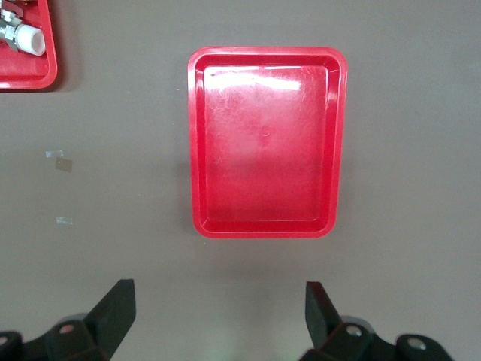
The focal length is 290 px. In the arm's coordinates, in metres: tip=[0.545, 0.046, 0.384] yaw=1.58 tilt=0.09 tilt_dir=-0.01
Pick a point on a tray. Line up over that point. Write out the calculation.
Tray: pixel (266, 105)
Spot straight below the gripper: (234, 172)
Gap right in the image: about 0.057 m
Gap up in the image: about 0.120 m
Image right, in the arm's axes = (cos(yaw), sin(yaw)) = (cos(1.58), sin(1.58)) = (-0.009, 1.000)
Image up, in the arm's axes = (-sin(yaw), cos(yaw)) = (-1.000, -0.009)
Move = gap right * image right + gap up * image up = 0.057 * (-0.009, 1.000) + 0.120 * (-1.000, -0.009) = (-0.121, 0.056) m
New position = tip + move = (0.545, 0.046) + (-0.121, 0.056) = (0.424, 0.102) m
Distance to move = sqrt((-0.121)^2 + 0.056^2) = 0.133 m
Lined up to begin with (within 0.02 m)? 0.133 >= 0.02, so no
